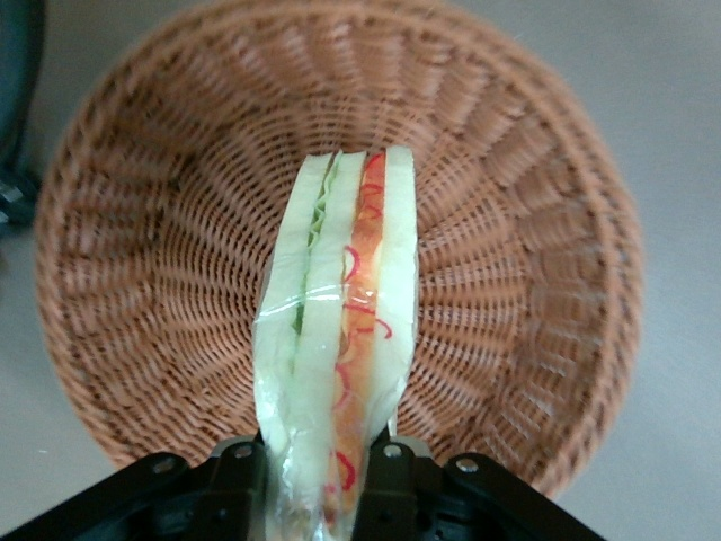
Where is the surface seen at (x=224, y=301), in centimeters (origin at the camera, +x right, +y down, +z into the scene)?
(-8.2, 1.5, 25.7)

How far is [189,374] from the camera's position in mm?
271

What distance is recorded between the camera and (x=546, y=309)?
225 millimetres

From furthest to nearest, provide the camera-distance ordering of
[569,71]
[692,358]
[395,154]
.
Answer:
1. [692,358]
2. [569,71]
3. [395,154]

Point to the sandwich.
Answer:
(339, 337)

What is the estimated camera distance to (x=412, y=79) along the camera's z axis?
0.669ft

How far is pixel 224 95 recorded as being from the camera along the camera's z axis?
0.220 meters

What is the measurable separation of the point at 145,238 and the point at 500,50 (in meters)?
0.209

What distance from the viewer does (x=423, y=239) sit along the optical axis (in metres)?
0.232

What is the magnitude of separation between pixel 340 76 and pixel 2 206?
206 millimetres

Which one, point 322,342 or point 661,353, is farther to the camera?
point 661,353

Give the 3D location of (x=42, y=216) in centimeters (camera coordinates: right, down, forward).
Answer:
(-15.9, -2.9, 21.5)

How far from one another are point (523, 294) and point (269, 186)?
0.149 metres

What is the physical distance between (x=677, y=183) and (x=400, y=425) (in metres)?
0.201

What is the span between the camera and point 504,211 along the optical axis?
227 millimetres

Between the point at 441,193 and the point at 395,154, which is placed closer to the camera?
the point at 395,154

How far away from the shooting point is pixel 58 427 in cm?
30.6

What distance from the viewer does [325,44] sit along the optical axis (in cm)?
19.8
